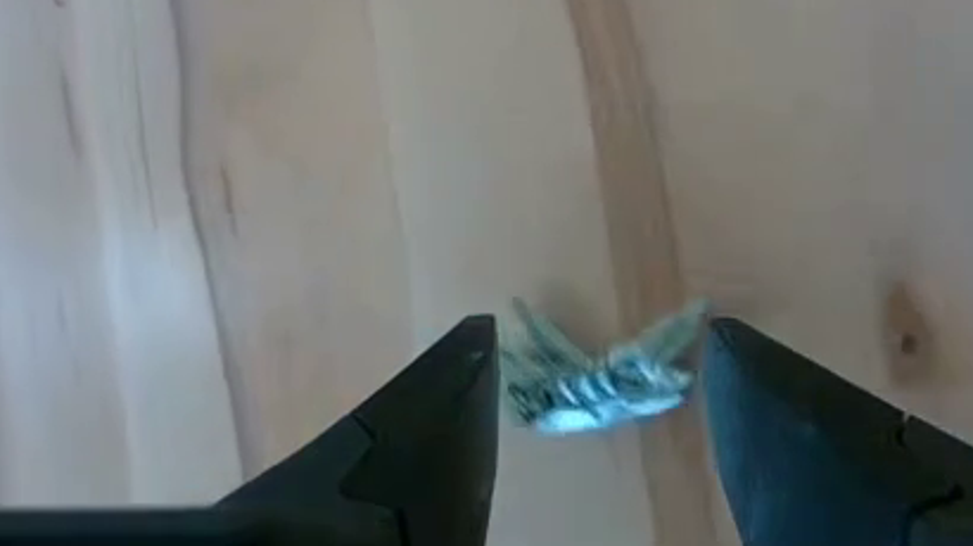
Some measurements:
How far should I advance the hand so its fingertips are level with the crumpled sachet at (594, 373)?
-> 1.9 centimetres
